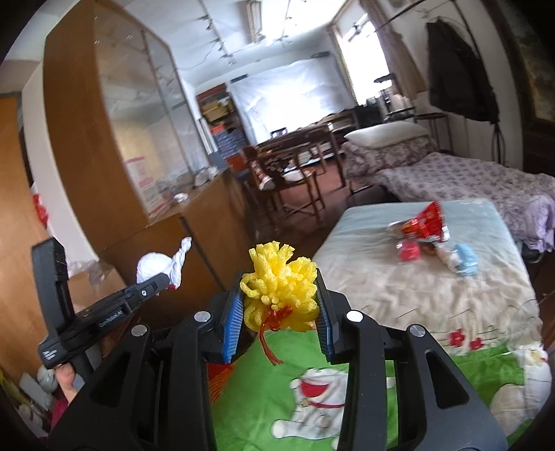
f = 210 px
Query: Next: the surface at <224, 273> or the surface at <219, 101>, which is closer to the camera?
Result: surface at <224, 273>
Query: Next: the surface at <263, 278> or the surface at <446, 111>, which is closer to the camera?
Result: surface at <263, 278>
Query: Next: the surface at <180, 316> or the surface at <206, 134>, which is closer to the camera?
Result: surface at <180, 316>
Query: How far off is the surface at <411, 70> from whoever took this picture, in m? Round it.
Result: 1.34
